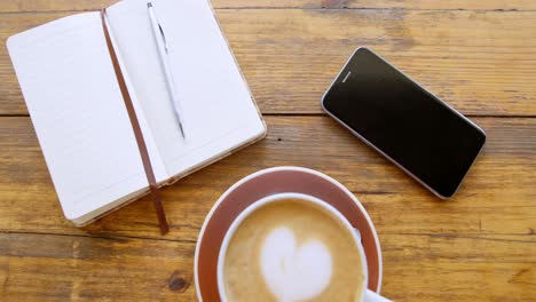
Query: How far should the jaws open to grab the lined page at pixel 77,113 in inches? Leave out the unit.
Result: 2.9
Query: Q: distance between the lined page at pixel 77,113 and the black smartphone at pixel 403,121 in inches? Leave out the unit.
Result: 10.8
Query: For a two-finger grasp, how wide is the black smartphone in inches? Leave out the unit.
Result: 2.5
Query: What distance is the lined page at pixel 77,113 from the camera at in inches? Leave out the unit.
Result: 23.5
